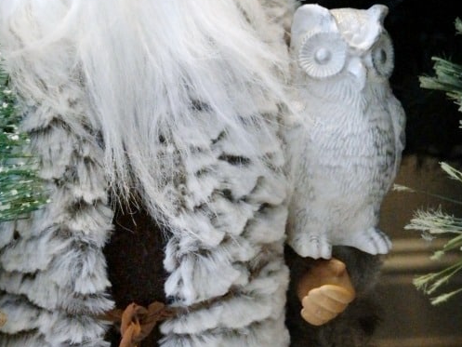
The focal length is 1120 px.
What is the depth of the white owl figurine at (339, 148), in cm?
48.4
